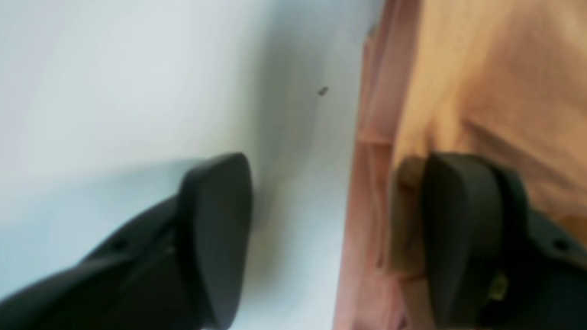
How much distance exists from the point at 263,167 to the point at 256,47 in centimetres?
3.4

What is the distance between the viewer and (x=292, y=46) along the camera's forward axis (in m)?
0.121

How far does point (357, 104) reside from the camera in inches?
4.58

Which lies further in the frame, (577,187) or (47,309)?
(577,187)

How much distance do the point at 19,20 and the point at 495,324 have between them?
14.4cm

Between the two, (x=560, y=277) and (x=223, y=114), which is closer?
(x=560, y=277)

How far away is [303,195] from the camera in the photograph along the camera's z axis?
114 millimetres

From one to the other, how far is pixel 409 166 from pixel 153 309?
0.066m

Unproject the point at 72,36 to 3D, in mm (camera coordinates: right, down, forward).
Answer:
(-59, -34, 124)

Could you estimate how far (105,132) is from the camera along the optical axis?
120 mm

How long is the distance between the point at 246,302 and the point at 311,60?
0.069 m

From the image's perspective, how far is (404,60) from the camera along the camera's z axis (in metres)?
0.102

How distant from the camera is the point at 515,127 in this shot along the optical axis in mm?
108

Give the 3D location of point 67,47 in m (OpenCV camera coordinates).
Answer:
(-0.060, -0.031, 0.124)

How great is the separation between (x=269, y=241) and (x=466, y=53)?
0.072 metres

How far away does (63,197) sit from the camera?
118 mm

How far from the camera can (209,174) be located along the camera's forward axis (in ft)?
0.290

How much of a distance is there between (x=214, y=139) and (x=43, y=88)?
47 mm

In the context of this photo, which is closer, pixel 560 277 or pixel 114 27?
pixel 560 277

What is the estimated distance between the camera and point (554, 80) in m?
0.108

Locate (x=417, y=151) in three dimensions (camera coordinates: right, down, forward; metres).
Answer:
(0.032, -0.004, 0.105)
